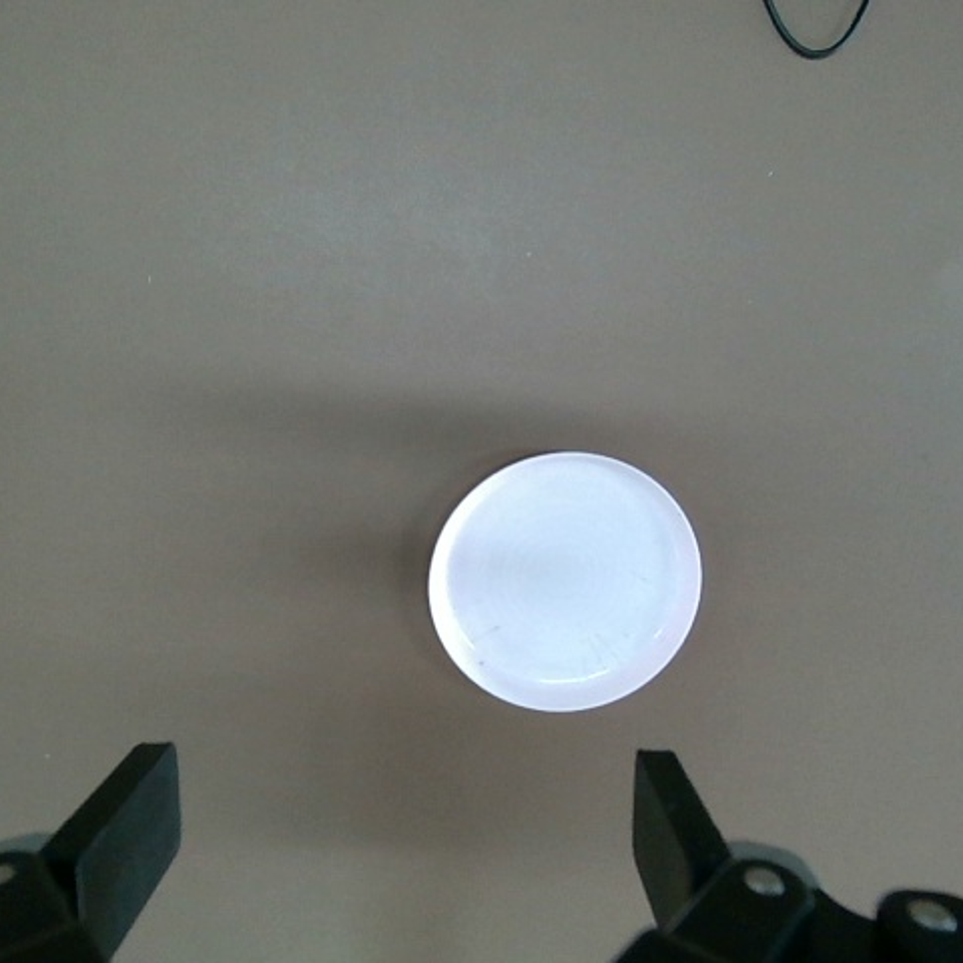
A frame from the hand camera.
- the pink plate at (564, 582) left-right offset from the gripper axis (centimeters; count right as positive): 8.4
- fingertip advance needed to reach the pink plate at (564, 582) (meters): 0.370
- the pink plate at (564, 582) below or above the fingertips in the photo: above
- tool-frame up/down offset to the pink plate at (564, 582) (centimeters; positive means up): -5.1
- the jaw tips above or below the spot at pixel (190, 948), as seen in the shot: above
